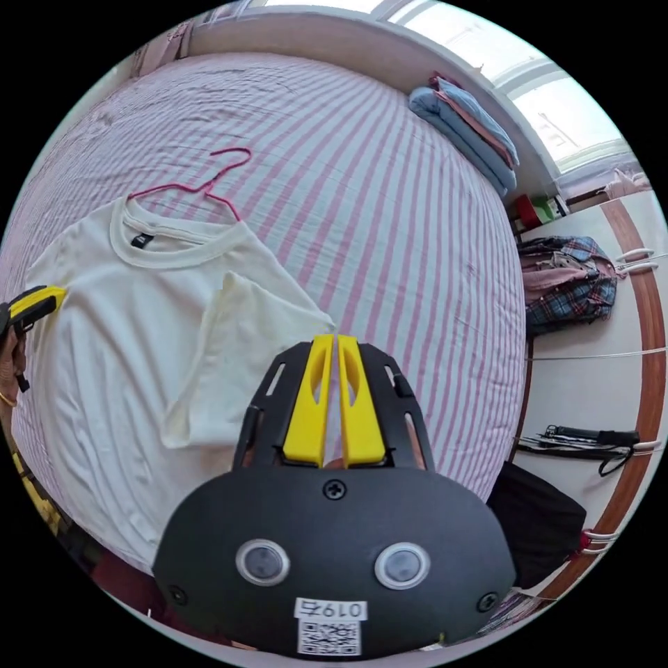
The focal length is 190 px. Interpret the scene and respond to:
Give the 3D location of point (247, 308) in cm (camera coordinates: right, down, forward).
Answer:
(-9.9, -3.2, 20.2)

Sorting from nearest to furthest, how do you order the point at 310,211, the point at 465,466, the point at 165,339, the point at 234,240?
the point at 165,339 → the point at 234,240 → the point at 310,211 → the point at 465,466

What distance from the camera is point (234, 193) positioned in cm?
21.0

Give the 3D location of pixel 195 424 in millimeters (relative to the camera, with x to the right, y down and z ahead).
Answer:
(-158, 98, 173)

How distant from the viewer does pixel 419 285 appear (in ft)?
1.011

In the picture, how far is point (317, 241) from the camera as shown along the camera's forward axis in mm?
251

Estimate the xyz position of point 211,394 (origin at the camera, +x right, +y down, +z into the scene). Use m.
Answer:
(-0.138, 0.064, 0.185)

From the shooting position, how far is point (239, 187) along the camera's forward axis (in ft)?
0.695

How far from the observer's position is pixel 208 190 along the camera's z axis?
0.640 ft

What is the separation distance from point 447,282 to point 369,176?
25.5cm

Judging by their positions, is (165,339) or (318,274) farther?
(318,274)

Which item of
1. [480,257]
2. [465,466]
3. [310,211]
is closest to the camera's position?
[310,211]

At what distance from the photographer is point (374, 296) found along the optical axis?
0.275 metres

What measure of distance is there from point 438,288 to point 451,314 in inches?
2.18

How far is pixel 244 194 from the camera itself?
21.5 cm

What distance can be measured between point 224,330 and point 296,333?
0.268ft

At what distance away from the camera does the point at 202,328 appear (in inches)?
7.26

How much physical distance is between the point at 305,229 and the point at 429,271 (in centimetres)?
22.9

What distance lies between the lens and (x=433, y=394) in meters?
0.300

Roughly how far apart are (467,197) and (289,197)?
0.542m

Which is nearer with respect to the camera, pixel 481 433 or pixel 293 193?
pixel 293 193

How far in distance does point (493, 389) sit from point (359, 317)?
0.391 meters

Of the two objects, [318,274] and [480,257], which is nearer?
[318,274]
